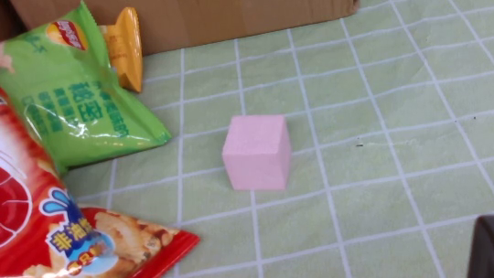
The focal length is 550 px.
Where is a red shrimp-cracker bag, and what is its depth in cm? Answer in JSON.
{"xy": [71, 259], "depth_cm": 28.7}
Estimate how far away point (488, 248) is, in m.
0.105
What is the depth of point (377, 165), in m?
0.376
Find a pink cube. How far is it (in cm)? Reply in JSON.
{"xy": [257, 147], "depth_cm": 35.1}
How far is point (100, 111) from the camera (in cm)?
39.0
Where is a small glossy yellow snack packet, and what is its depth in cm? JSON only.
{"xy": [123, 36], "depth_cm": 46.0}
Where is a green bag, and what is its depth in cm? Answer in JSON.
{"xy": [58, 77], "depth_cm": 38.8}
